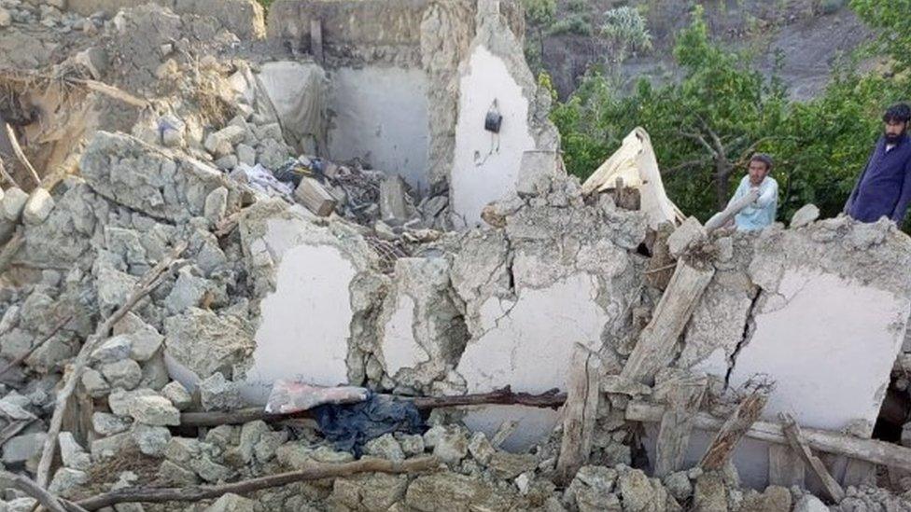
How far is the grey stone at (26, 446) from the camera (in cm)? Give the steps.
Edge pixels: (2, 449), (44, 443)
Actual size ≈ 29.5 cm
Apparent size = √((44 - 2)² + (449 - 443)²) = 42 px
Focal length ≈ 760 px
Distance from the camera = focal length × actual size / apparent size = 760 × 29.5 / 42 = 533.8 cm
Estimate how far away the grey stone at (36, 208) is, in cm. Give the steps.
Edge pixels: (45, 188), (29, 225)
Actual size ≈ 37.1 cm
Apparent size = √((45 - 29)² + (225 - 188)²) = 40 px
Distance from the camera = focal length × actual size / apparent size = 760 × 37.1 / 40 = 704.9 cm
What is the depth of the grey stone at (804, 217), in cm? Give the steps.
Edge pixels: (789, 227), (818, 207)
Actual size ≈ 18.8 cm
Apparent size = √((818 - 789)² + (227 - 207)²) = 35 px
Distance from the camera = focal length × actual size / apparent size = 760 × 18.8 / 35 = 408.2 cm
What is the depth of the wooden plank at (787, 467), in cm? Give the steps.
Edge pixels: (786, 445), (786, 486)
Actual size ≈ 23.0 cm
Apparent size = 486 - 445 = 41 px
Distance from the camera = focal length × actual size / apparent size = 760 × 23.0 / 41 = 426.3 cm
